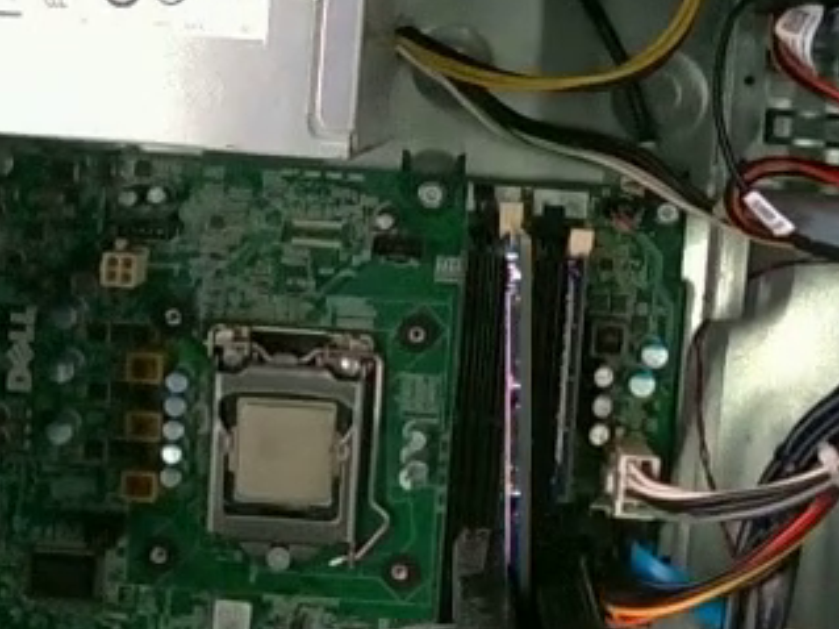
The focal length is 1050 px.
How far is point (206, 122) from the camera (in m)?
0.18
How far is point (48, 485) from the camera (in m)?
0.32
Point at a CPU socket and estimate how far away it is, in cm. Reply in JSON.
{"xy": [295, 390], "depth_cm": 31.5}
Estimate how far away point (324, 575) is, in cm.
32.2
